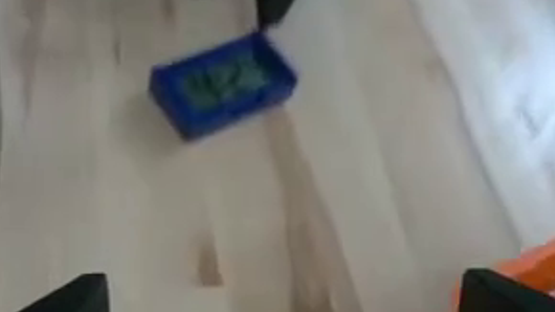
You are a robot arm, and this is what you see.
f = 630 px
Edge to edge, how wide is the blue clock located at (221, 87)?

about 3.7 cm

What's your best estimate of how long the blue clock located at (221, 87) is?

about 6.3 cm

Checking: how far is the blue clock located at (221, 87) from my camera right now?

about 28.8 cm

